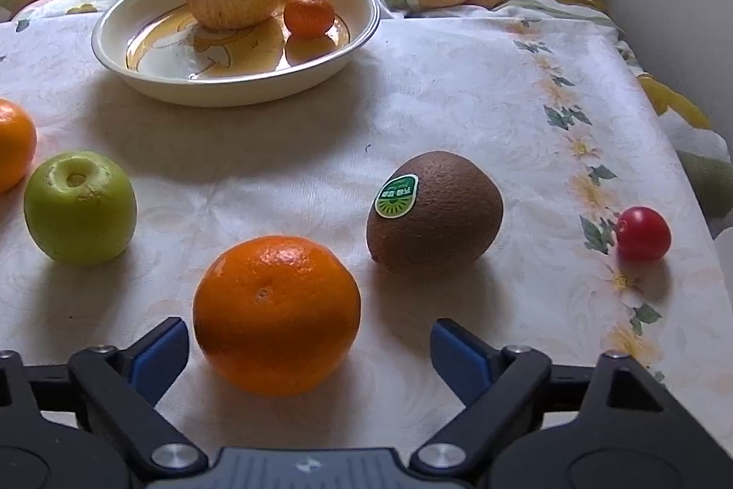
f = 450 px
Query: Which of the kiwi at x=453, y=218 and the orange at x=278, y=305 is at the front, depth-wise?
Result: That would be the orange.
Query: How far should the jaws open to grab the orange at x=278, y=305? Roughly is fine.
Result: My estimate is 5 cm.
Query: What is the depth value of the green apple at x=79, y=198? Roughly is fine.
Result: The camera is 16 cm from the green apple at x=79, y=198.
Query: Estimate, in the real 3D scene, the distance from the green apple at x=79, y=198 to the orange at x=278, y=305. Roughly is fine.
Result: I get 9 cm.
